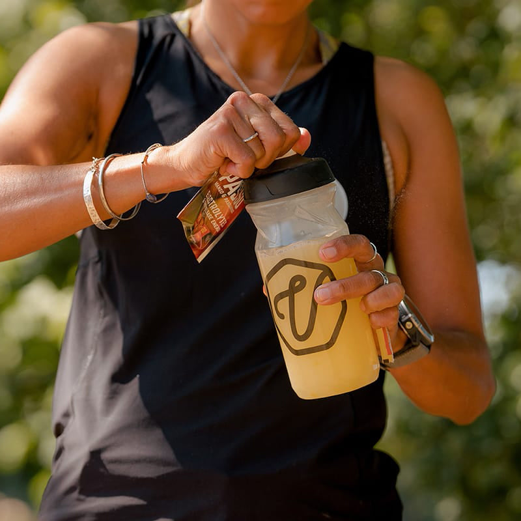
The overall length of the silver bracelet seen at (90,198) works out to 5.7 cm.
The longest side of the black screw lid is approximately 6.7 cm.
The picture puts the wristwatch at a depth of 113.5 cm.
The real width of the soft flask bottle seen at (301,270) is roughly 7.1 cm.
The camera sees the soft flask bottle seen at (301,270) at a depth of 98.9 cm.
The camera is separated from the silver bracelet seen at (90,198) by 101.8 cm.
